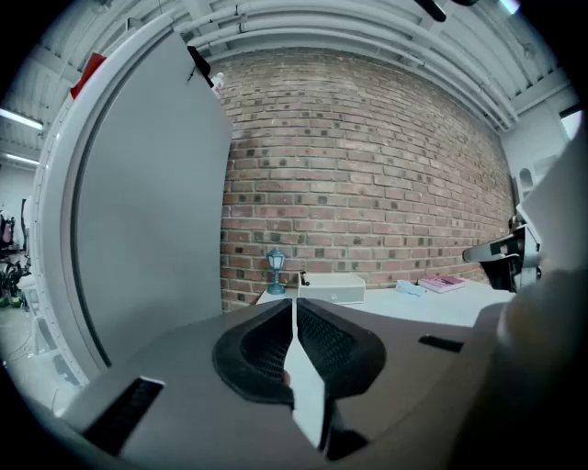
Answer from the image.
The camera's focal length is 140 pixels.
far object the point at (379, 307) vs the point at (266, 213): The point at (266, 213)
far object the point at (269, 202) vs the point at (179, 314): The point at (269, 202)
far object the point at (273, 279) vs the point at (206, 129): The point at (273, 279)
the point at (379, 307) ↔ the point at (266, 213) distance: 59 cm
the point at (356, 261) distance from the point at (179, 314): 69 cm
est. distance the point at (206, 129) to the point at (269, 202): 38 cm
